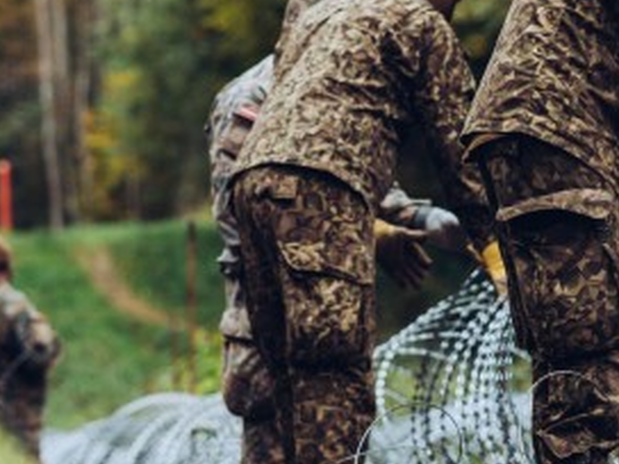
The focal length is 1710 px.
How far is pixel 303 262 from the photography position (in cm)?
529

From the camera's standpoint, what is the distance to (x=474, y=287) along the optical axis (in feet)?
21.1

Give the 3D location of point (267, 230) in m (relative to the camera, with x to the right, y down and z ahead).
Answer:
(-0.13, 0.00, 5.39)

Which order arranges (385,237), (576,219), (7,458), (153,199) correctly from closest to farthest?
(7,458) < (576,219) < (385,237) < (153,199)

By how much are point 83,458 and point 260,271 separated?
371cm

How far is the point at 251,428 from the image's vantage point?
6524 mm

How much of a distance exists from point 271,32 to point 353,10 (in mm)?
26230

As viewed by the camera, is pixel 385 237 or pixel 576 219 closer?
pixel 576 219

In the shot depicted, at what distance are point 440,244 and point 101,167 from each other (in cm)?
4319

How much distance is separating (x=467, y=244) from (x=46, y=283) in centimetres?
2477

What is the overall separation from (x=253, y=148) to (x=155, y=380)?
14243 mm

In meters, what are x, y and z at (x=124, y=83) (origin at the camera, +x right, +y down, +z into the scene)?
(-4.37, -3.51, 40.34)

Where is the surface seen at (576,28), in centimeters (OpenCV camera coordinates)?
(79, -60, 505)

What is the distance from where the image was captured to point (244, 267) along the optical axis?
18.4 feet

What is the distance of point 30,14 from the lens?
165ft

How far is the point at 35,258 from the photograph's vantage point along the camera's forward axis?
33224 mm

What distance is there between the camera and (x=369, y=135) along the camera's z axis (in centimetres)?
543

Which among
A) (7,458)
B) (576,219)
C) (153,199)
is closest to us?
(7,458)

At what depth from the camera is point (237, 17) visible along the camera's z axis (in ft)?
105

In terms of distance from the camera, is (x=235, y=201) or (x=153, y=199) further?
(x=153, y=199)

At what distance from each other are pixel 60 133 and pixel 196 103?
10292 millimetres

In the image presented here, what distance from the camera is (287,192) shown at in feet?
17.5

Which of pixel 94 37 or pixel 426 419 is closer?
pixel 426 419
